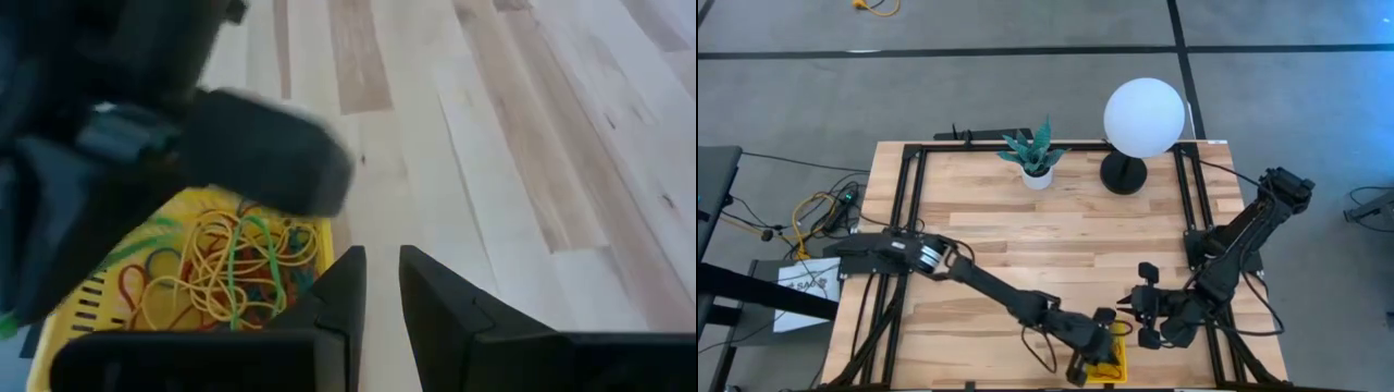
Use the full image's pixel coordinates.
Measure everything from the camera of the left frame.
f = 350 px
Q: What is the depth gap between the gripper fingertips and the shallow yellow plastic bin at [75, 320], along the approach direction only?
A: About 6.1 centimetres.
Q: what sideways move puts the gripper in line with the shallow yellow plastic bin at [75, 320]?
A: Left 16.2 centimetres.
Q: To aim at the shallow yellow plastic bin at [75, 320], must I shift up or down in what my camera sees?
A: Down.
